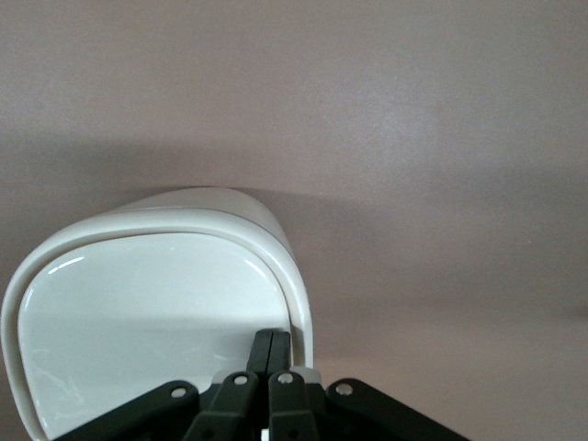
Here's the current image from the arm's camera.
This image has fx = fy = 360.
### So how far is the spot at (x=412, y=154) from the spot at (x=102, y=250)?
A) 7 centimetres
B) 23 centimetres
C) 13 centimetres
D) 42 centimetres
B)

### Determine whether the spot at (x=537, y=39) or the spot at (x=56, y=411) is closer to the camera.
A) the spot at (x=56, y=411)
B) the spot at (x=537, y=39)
A)

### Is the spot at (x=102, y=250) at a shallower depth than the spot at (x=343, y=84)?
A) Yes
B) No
A)

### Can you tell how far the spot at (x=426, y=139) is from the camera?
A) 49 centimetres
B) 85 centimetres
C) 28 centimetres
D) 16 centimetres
C)

